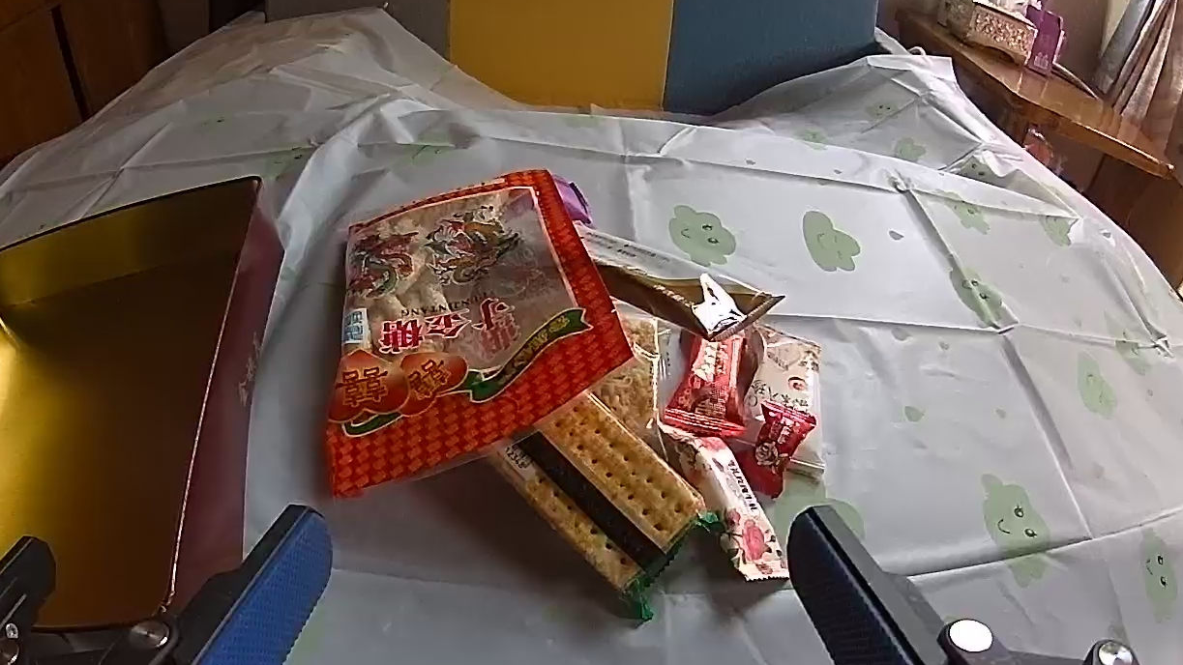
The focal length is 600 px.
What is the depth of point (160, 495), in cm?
22.7
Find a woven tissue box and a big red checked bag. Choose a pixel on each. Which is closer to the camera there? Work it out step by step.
Woven tissue box: at (978, 22), depth ≈ 82.8 cm
Big red checked bag: at (478, 319), depth ≈ 27.3 cm
Compare the depths: 27.3 < 82.8
Answer: big red checked bag
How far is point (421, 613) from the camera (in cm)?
20.3
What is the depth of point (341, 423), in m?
0.25
